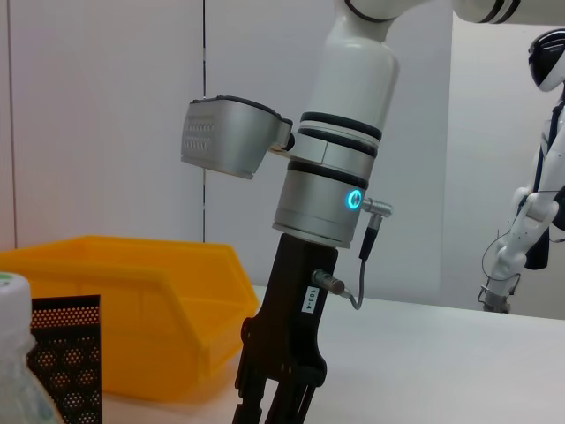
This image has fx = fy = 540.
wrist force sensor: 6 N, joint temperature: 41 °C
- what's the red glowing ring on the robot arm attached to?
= the glowing ring is actually blue, and it's on the silver section just above the black gripper.
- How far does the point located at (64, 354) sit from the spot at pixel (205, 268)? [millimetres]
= 236
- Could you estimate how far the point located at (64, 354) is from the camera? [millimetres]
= 334
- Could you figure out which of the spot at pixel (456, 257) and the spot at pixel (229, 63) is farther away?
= spot at pixel (456, 257)
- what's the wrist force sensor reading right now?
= 6 N
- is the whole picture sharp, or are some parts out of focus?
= some parts are soft, like the blurry white object at the lower left edge.
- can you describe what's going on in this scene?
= a white and silver robot arm with a black gripper reaches down over a white surface. there's a plastic bin and a black perforated object on the left, and part of another robot arm shows on the right. pale panels fill the background.
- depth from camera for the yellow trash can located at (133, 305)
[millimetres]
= 451
